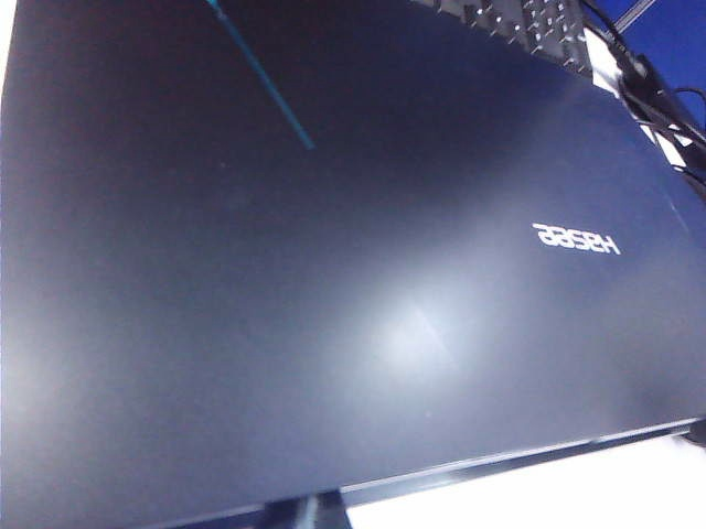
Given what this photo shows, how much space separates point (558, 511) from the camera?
0.177 meters

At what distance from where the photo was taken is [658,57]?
68.8 cm

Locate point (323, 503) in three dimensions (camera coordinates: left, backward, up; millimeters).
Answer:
(6, -82, -39)

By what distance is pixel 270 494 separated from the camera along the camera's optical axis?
0.254 ft

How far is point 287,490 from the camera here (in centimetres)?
7.9

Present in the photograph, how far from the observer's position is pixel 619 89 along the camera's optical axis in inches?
18.08

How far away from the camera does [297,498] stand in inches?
3.21

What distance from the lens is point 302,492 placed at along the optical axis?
0.082m

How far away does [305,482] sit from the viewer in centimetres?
8.1

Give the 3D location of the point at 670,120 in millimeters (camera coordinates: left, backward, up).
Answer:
(-273, -446, 129)

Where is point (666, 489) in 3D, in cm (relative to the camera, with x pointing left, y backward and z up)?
(-12.9, -21.2, -9.5)

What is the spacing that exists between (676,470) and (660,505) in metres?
0.025

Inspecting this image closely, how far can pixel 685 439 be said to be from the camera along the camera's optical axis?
0.237 metres
